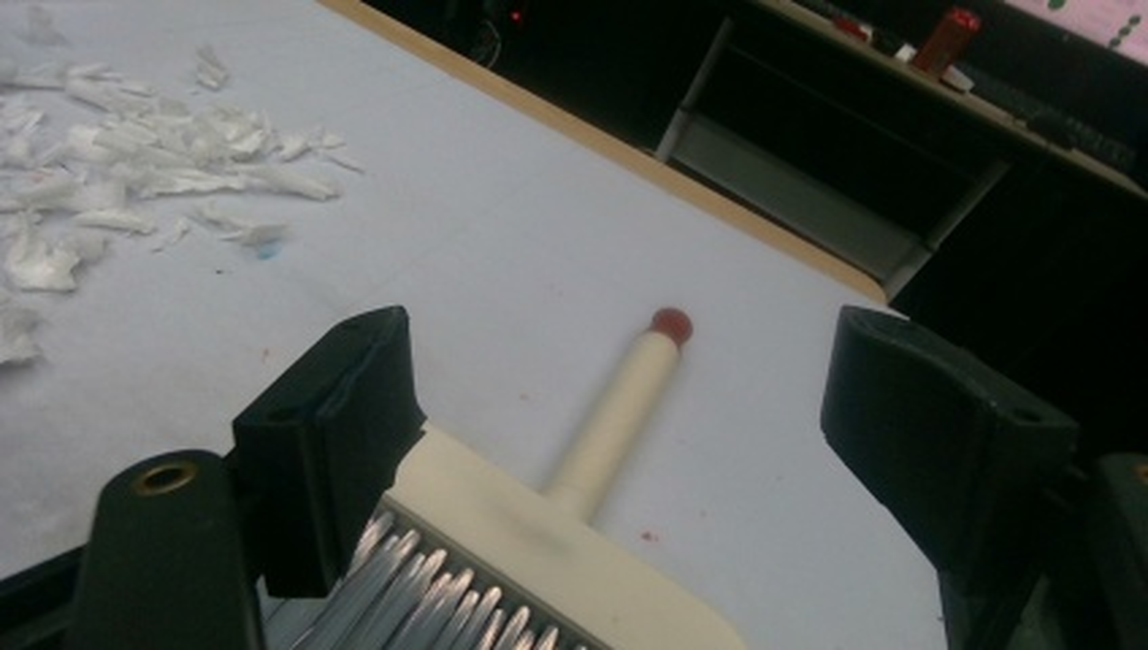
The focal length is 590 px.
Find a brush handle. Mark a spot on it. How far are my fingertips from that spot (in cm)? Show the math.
Where the fingertips would meet: at (619, 359), depth ~ 11.2 cm
Brush handle: at (575, 491), depth ~ 21.8 cm
Forward = object depth - fingertip depth = 21.8 - 11.2 = 10.6 cm
Right of the fingertips ~ -0.8 cm
Down from the fingertips ~ 5.5 cm
Distance = sqrt(forward**2 + right**2 + down**2) = sqrt(10.6**2 + (-0.8)**2 + 5.5**2) = 12.0 cm
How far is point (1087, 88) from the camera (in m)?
1.247
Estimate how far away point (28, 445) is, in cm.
16.9
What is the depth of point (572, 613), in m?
0.172
